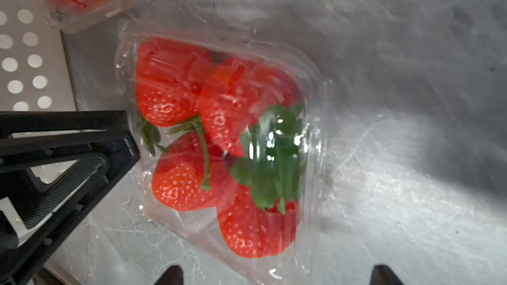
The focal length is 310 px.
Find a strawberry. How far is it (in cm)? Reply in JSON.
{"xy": [174, 64], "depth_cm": 14.4}
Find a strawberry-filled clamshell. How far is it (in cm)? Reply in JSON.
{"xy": [227, 98], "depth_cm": 12.5}
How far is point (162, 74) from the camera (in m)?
0.145
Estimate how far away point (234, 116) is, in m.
0.124
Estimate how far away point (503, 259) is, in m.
0.113
